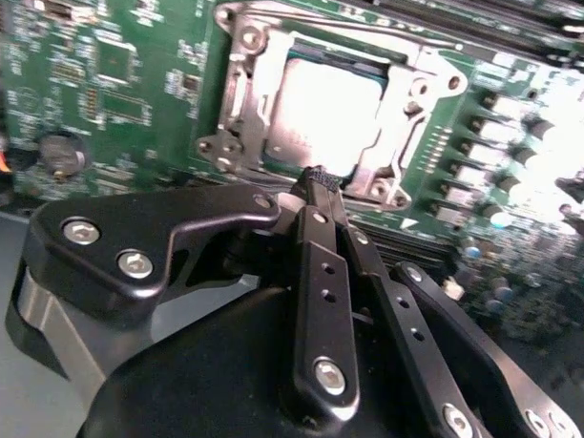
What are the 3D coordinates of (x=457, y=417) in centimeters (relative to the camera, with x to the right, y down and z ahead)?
(2.9, 3.5, 6.7)

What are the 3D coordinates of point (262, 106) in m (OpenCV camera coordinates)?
(-0.012, -0.047, 0.156)

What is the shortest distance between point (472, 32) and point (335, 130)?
62mm

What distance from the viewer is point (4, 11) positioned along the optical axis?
152mm

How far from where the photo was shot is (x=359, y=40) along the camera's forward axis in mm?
146

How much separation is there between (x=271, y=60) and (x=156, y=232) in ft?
0.315

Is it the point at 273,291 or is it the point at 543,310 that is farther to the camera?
the point at 543,310

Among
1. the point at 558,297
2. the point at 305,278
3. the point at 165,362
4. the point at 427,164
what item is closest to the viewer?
the point at 165,362

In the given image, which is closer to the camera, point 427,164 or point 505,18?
point 505,18

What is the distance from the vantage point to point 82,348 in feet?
0.210

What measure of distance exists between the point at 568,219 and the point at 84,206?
20.0cm

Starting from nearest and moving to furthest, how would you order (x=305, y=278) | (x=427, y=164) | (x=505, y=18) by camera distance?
(x=305, y=278), (x=505, y=18), (x=427, y=164)

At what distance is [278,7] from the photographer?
0.142 m

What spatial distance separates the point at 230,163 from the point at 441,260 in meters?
0.114

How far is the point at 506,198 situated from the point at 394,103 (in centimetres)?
7.2

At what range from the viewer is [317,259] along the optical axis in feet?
0.307

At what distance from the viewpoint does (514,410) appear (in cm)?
8.1

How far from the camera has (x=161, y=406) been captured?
5.5 centimetres

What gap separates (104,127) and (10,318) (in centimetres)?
11.8

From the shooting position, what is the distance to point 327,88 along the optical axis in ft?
0.492

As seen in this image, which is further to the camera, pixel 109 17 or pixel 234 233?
pixel 109 17

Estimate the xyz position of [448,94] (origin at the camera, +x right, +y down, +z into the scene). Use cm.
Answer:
(6.4, -5.1, 15.4)

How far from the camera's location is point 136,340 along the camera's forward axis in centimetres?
6.9
